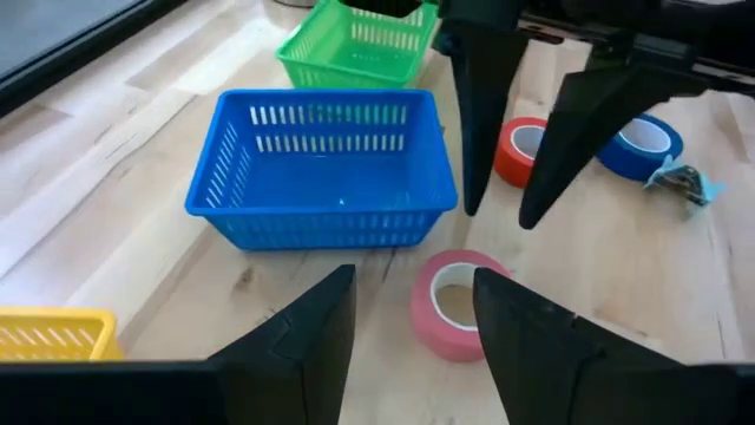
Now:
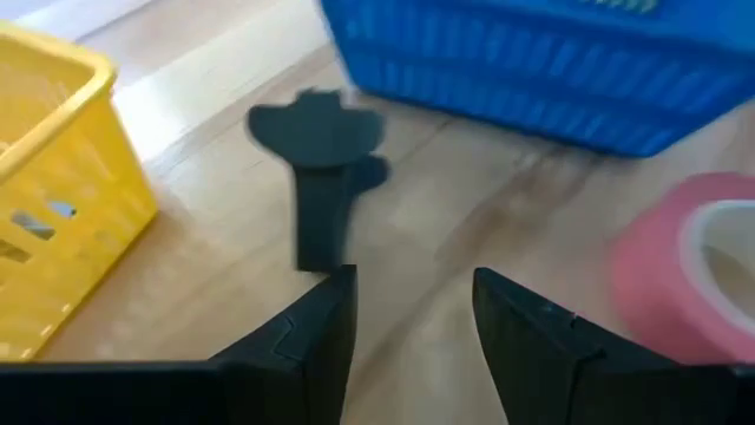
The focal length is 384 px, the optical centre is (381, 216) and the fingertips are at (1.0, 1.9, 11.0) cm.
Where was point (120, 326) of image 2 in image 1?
out of view
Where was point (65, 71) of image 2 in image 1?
[81, 324]
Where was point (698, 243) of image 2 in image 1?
[434, 292]
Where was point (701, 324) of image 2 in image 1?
[446, 339]
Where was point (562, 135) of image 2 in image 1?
[370, 245]
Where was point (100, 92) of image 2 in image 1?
[112, 333]
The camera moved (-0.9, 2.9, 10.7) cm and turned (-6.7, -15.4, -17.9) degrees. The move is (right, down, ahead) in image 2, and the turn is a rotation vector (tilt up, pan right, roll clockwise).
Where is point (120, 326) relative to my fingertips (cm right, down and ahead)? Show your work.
Same point in image 1: out of view, so can't triangulate
Depth ≈ 12.1 cm
Right of the camera = (x - centre x) * depth / focal length = (120 - 381) * 12.1 / 384 = -8.2 cm
Down from the camera = (y - centre y) * depth / focal length = (326 - 216) * 12.1 / 384 = 3.5 cm
Offset = (right, down, depth) - fingertips = (-8.2, 3.5, 12.1) - (1.0, 1.9, 11.0) = (-9.2, 1.6, 1.1) cm
Would closing now pinch that exact spot? no
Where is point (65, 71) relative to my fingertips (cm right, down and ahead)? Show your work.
Same point in image 1: (81, 324)
Lens distortion: small
With the camera's turn undone = (81, 324) rotated by (6.7, 15.4, 17.9) degrees = (214, 198)
Parallax in x = 214 - 65 = 149 px
Pixels from centre = 214 - 381 = -167 px
Depth = (focal length * move right - pixels from centre * move ahead) / parallax = (384 * (-0.9) - (-167) * 10.7) / 149 = (-345.6 - (-1786.9)) / 149 = 1441.3 / 149 = 9.7 cm
Right of the camera ≈ -8.1 cm
Down from the camera ≈ -3.7 cm
Offset = (right, down, depth) - fingertips = (-8.1, -3.7, 9.7) - (1.0, 1.9, 11.0) = (-9.1, -5.6, -1.3) cm
Would closing now pinch that exact spot? no
